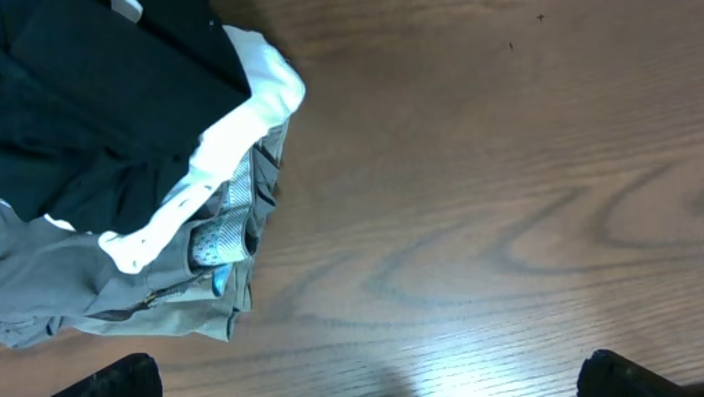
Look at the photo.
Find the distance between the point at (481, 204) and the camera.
40.7 cm
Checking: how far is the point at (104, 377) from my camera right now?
7.8 cm
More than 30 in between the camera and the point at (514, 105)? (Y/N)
N
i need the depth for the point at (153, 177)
32.5 cm
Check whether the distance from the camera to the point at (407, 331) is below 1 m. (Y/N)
Y
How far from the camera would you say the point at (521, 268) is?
40.0 cm
